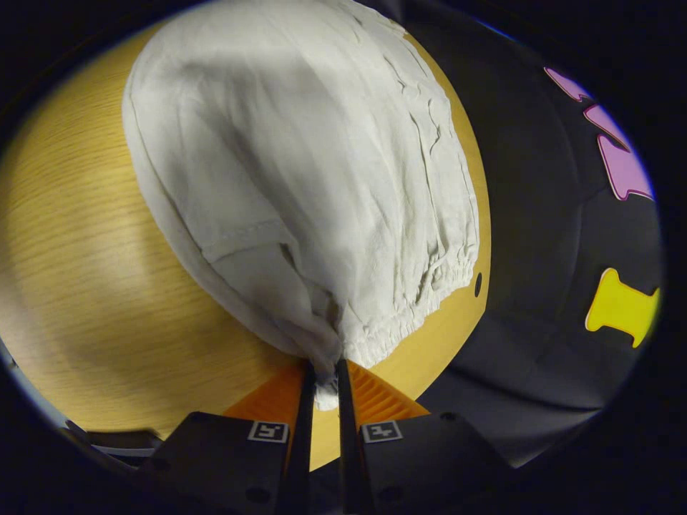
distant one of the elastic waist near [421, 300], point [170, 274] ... The elastic waist near [421, 300].
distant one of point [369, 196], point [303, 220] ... Point [369, 196].
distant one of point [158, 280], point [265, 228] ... Point [265, 228].
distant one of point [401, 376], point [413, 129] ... Point [401, 376].
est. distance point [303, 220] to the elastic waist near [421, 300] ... 148mm.
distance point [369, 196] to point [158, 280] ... 139mm.
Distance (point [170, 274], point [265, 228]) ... 52mm.
